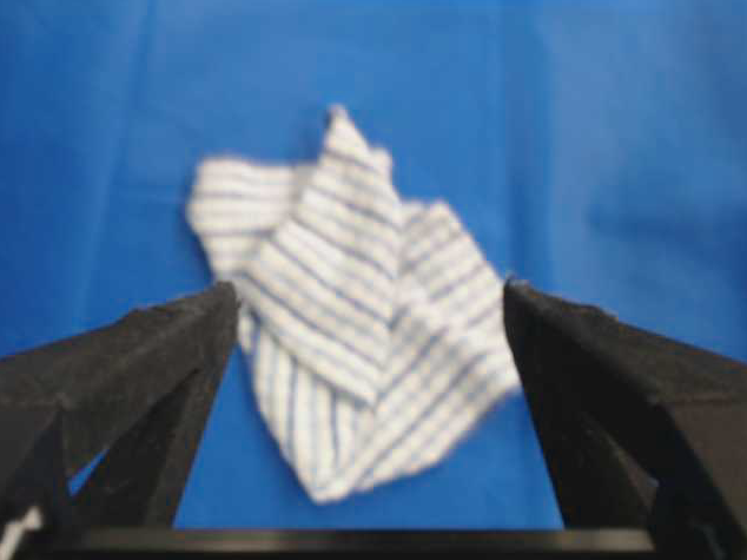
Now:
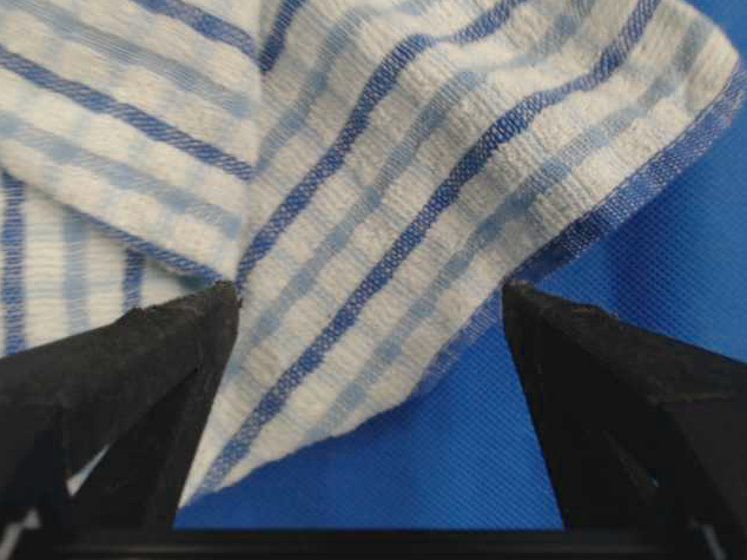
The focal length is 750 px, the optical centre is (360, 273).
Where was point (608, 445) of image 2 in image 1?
on the gripper
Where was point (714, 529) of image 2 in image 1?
on the gripper
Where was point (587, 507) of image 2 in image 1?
on the gripper
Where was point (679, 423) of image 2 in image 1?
on the gripper
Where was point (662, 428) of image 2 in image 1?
on the gripper
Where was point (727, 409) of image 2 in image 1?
on the gripper
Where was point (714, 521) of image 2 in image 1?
on the gripper
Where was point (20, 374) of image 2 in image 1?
on the gripper
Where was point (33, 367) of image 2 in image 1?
on the gripper
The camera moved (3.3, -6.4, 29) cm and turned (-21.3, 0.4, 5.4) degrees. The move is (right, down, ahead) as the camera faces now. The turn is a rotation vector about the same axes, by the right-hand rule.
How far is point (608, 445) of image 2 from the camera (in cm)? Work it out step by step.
Match in image 1: it moves with the camera, so can't triangulate
Estimated depth ≈ 13.1 cm
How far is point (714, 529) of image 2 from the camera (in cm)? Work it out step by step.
Match in image 1: it moves with the camera, so can't triangulate
Estimated depth ≈ 8.4 cm
